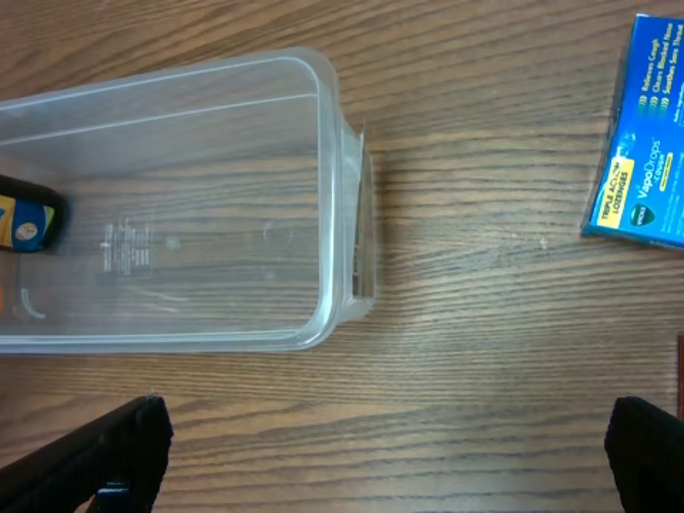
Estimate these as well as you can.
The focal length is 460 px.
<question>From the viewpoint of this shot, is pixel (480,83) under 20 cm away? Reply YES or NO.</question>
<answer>NO</answer>
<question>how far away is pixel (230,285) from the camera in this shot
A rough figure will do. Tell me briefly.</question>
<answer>Roughly 32 cm from the viewpoint.</answer>
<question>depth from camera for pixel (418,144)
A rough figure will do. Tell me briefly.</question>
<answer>29 cm or so.</answer>
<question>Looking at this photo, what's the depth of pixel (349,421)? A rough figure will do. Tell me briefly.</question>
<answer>About 28 cm.</answer>
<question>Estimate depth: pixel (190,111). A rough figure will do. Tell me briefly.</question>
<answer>Depth: 26 cm.</answer>
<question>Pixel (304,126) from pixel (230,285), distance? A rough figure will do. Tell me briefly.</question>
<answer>~12 cm</answer>
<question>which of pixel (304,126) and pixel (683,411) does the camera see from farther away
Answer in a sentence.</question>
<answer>It's pixel (304,126).</answer>
